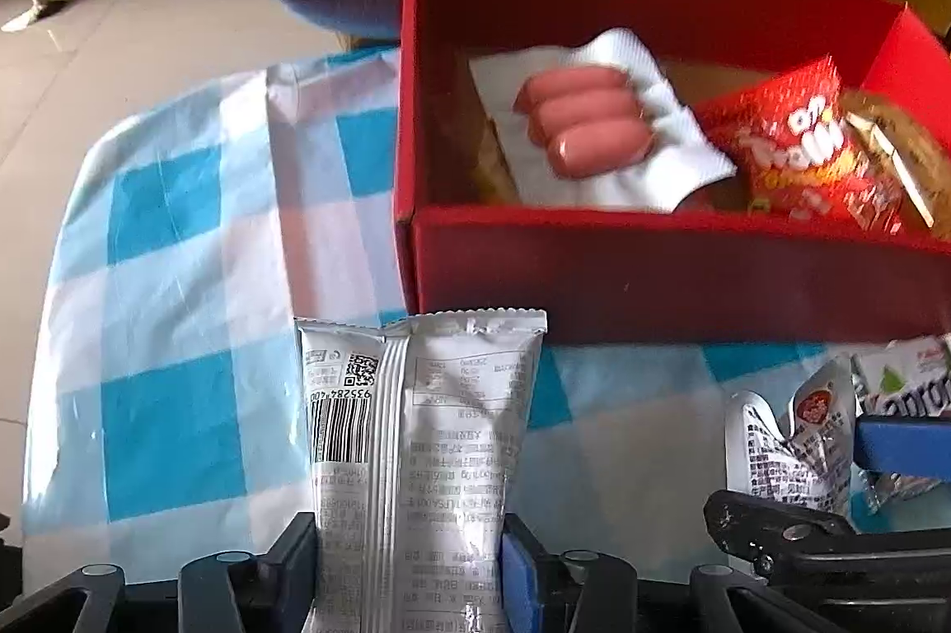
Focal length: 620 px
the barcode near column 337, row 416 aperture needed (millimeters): 15
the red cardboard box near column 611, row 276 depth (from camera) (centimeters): 17
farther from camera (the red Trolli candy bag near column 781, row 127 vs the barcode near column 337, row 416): red Trolli candy bag
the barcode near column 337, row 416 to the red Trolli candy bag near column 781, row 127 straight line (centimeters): 22
